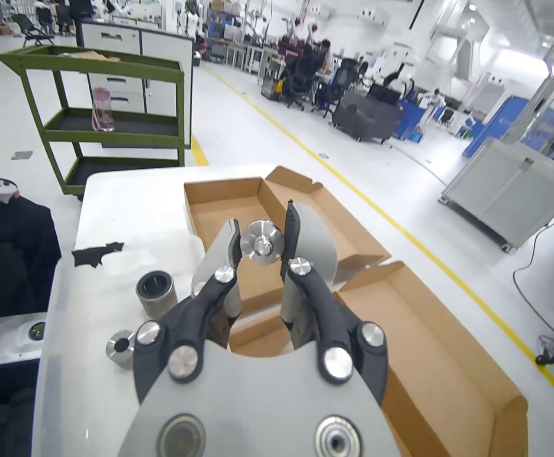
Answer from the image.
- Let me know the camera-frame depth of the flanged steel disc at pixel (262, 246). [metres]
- 0.112 metres
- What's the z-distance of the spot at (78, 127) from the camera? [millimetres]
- 1023 millimetres
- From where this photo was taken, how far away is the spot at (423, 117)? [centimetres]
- 373.5 centimetres
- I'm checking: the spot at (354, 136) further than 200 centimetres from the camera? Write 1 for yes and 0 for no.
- 1
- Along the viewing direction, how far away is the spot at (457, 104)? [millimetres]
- 4692 millimetres
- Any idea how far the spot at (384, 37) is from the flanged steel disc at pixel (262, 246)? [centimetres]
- 655.3 centimetres
